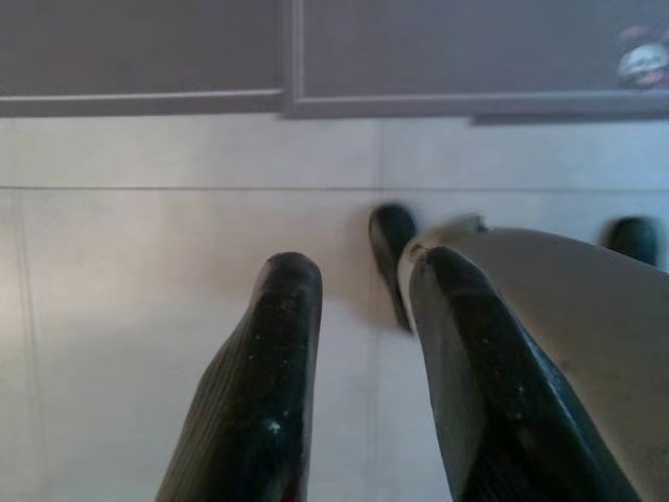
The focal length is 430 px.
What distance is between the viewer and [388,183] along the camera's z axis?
1.982ft

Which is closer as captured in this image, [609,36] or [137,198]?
[609,36]

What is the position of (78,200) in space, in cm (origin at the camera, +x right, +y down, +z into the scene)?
(-40.8, -7.6, 65.9)

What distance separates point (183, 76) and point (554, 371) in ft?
2.147

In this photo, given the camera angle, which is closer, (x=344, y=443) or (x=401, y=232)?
(x=401, y=232)

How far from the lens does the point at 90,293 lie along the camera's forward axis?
2.242ft

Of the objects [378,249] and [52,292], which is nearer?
[378,249]

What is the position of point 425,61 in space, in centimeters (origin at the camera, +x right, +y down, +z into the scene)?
(11.7, -25.2, 56.7)

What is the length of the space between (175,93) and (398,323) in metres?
0.473

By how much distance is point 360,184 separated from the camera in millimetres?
608

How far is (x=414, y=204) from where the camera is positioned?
605 millimetres

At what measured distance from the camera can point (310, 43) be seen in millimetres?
578

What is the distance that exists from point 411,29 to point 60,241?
622 mm

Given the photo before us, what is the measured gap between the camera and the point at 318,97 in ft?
1.936

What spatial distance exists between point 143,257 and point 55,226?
0.155 meters

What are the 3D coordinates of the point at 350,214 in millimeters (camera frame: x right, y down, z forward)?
(17, -50, 617)

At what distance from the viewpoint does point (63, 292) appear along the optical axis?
2.259 feet

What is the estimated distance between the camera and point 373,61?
57.4cm

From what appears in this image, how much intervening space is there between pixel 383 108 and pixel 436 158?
101 mm

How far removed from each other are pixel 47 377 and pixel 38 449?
0.148 metres

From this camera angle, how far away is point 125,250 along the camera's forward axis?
66.4cm
